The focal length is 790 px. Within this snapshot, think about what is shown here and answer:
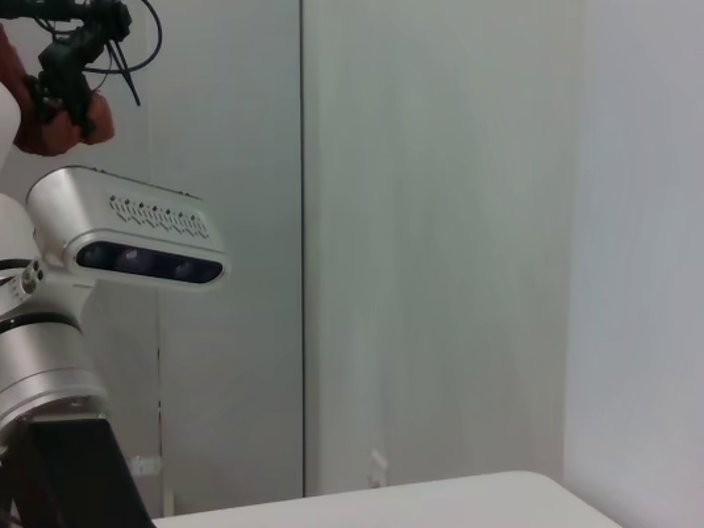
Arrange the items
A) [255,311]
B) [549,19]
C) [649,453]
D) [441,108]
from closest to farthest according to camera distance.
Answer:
[649,453]
[549,19]
[441,108]
[255,311]

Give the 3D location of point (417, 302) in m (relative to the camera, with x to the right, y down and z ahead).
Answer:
(0.112, 0.065, 1.354)

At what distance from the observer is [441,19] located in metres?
1.26

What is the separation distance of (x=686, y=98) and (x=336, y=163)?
1.08m

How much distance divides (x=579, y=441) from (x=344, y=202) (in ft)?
3.12

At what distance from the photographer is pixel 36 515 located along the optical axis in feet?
1.34

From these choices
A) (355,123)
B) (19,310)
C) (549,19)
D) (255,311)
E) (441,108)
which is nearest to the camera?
(19,310)

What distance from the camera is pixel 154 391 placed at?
5.812 ft

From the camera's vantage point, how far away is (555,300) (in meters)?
1.02

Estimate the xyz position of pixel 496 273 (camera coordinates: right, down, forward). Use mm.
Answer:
(208, 13, 1141)

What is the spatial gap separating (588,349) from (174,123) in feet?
4.01

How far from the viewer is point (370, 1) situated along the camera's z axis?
1.48m

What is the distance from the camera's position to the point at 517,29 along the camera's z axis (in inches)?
42.51

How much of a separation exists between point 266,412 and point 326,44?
2.719 ft

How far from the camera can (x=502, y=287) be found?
1132 mm

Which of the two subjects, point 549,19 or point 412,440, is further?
point 412,440

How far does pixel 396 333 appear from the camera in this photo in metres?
1.43

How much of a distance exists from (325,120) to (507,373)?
761mm

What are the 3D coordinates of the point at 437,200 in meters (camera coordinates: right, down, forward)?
(0.139, -0.103, 1.286)

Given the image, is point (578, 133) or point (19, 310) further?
point (578, 133)

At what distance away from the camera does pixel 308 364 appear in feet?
6.01

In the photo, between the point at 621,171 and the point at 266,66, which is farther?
the point at 266,66

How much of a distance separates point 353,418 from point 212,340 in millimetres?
380
